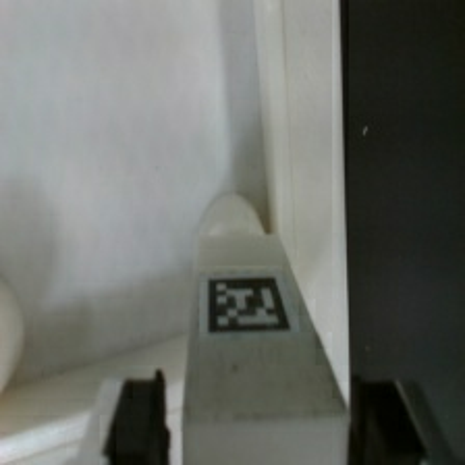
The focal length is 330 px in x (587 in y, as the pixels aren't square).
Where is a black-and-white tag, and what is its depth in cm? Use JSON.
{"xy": [250, 306], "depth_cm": 8.9}
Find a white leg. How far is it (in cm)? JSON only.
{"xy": [254, 385], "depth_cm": 6.8}
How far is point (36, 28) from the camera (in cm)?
13.3
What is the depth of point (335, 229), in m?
0.13
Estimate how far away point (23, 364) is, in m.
0.15
